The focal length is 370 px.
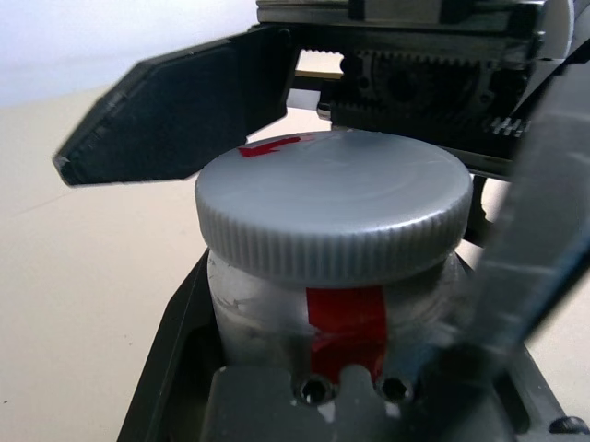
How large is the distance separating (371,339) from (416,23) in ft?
0.259

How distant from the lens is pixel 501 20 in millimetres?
85

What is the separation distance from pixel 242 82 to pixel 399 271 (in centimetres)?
7.6

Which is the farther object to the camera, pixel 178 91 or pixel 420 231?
pixel 178 91

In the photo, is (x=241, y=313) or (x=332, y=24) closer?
(x=241, y=313)

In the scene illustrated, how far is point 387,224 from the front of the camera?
62 mm

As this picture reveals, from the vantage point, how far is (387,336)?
0.227 feet

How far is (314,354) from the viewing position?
0.228 feet

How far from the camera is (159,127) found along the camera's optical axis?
0.312ft

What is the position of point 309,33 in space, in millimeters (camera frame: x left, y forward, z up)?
(-4, 112, 59)

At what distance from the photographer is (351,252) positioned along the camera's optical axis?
6.2 cm

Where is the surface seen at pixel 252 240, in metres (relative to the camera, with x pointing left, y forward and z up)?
(0.008, 0.066, -0.003)

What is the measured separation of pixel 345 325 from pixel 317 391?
1.3 centimetres

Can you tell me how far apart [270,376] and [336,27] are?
0.097 metres

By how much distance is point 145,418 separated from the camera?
61 millimetres

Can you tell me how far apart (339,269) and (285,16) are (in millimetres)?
88

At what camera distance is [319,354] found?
69mm

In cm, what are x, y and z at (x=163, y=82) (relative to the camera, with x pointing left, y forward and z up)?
(3.3, 9.0, 3.5)

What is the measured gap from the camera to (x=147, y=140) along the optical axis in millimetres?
94

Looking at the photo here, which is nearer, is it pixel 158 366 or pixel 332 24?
pixel 158 366

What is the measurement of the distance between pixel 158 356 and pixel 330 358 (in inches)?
1.33
